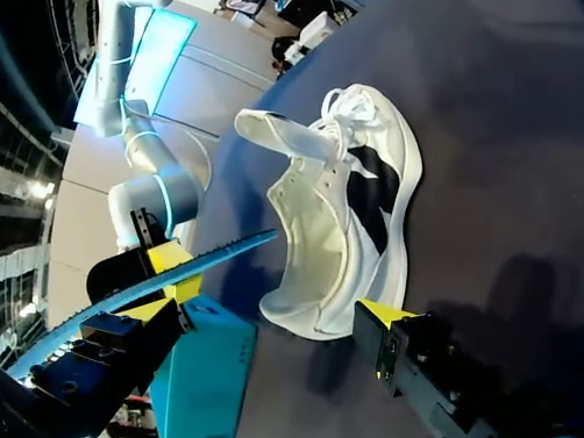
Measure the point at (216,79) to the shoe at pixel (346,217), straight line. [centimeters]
261.8 centimeters

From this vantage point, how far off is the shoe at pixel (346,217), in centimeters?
18.0 centimeters

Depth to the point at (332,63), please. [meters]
0.420 meters

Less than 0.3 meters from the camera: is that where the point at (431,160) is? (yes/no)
Yes

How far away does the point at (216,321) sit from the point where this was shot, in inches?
15.0 inches

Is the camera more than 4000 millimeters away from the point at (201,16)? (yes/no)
No

